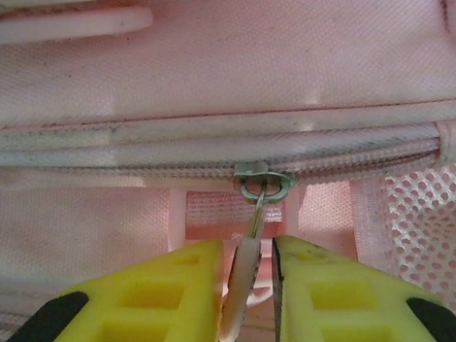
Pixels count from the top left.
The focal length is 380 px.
Input: Suppose the robot wants the bag at column 304, row 56 to leave its view as fast as possible. Should it rotate the camera left or right?
Output: Left
Input: After spinning the image a half circle, would the bag at column 304, row 56 lie left or right of centre?
Output: Left
